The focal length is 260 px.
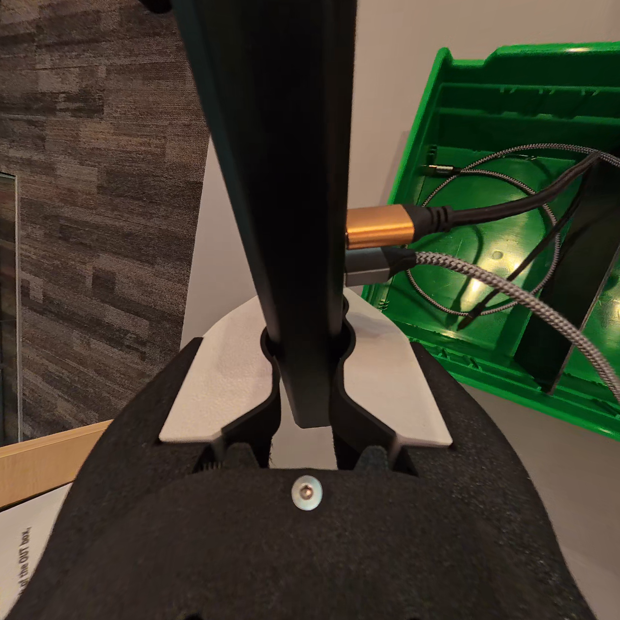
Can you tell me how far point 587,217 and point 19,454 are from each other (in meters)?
0.429

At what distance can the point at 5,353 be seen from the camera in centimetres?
205.8

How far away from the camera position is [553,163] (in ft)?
0.766

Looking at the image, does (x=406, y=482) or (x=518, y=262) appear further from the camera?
(x=518, y=262)

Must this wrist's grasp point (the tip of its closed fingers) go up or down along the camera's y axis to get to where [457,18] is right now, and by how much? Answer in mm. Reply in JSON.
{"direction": "up", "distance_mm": 271}

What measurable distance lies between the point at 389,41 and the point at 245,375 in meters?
0.372

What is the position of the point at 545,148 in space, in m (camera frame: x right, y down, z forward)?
(0.204, -0.140, 0.225)

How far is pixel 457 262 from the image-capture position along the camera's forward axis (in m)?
0.088

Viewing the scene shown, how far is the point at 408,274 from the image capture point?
0.278 m

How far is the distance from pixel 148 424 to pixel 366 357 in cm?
6.4

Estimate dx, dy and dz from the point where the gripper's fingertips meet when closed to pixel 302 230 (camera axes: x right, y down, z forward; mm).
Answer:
(-1, -9, -87)

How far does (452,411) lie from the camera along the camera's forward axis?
69 mm

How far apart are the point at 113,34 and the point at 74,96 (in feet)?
1.339

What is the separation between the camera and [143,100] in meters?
1.282

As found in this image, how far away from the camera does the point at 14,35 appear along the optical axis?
5.181ft

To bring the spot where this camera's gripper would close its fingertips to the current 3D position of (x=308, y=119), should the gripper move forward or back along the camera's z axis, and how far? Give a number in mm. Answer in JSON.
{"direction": "back", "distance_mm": 102}

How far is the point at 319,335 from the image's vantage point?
0.082 metres

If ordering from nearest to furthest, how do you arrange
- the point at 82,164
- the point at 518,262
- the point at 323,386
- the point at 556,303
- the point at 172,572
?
the point at 172,572, the point at 323,386, the point at 556,303, the point at 518,262, the point at 82,164

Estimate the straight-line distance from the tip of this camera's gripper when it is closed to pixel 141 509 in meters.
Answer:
0.111

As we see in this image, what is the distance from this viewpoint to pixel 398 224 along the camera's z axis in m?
0.068

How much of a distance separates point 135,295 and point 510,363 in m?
1.688

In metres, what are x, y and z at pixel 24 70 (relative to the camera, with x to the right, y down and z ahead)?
(-1.742, -1.457, 1.585)

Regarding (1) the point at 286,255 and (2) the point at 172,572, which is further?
(1) the point at 286,255

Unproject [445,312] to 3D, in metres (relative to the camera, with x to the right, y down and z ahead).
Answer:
(0.144, 0.003, 0.277)

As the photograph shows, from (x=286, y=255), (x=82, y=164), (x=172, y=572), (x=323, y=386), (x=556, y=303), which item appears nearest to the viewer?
(x=172, y=572)

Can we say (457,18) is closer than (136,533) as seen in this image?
No

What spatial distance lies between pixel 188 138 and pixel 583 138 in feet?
4.722
